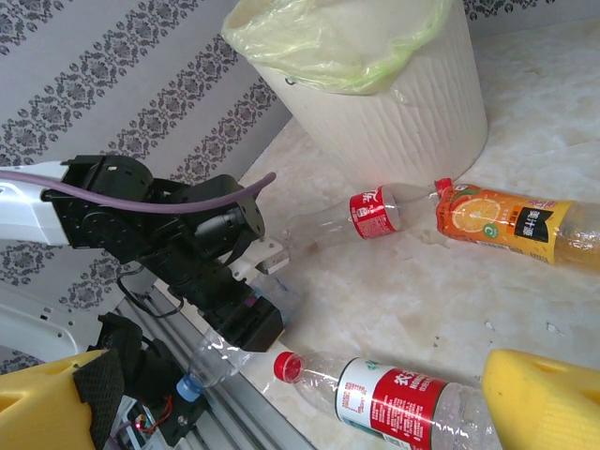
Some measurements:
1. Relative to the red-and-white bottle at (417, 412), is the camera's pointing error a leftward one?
Yes.
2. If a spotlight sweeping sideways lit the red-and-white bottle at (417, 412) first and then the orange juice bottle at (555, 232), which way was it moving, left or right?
Right.
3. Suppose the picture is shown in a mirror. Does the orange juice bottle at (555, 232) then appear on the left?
Yes.
